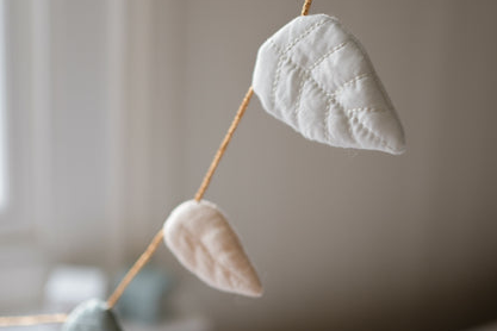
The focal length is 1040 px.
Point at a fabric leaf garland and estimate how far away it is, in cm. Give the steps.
Pixel: (325, 86)
Edges: (269, 38), (402, 151)
Span in the image = √((402 − 269)² + (151 − 38)²) = 175 px
Physical span ≈ 10.5 cm
Distance = focal length × physical span / span in the image = 1040 × 10.5 / 175 = 62.4 cm
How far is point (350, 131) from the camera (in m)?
0.62
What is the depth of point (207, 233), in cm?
70.2
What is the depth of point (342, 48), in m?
0.62
